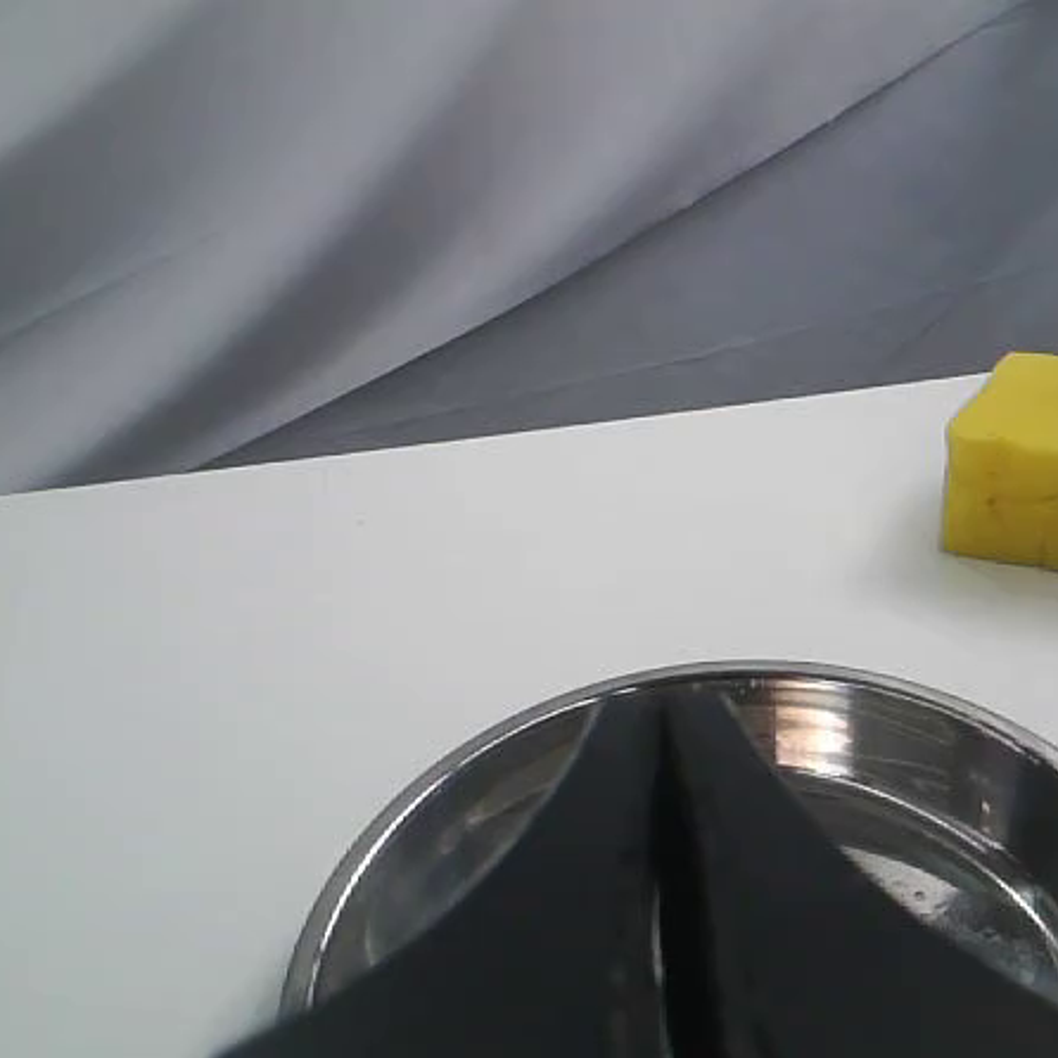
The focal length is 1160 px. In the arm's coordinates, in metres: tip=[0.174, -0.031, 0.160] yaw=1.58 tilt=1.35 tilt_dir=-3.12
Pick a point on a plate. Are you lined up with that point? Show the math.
Plate: at (406, 805)
Going straight down, the gripper lands: below the image
Offset right in the image ≈ -0.087 m
Offset up in the image ≈ 0.170 m
Image right, in the arm's axes = (cos(yaw), sin(yaw)) = (cos(1.58), sin(1.58)) = (-0.009, 1.000)
Image up, in the arm's axes = (-sin(yaw), cos(yaw)) = (-1.000, -0.009)
Move = offset right × image right + offset up × image up = -0.087 × (-0.009, 1.000) + 0.170 × (-1.000, -0.009) = (-0.169, -0.089) m
New position = tip + move = (0.174, -0.031) + (-0.169, -0.089) = (0.005, -0.120) m
Distance to move = √((-0.169)² + (-0.089)²) = 0.191 m
Lined up (within 0.02 m)? 0.191 ≥ 0.02, so no
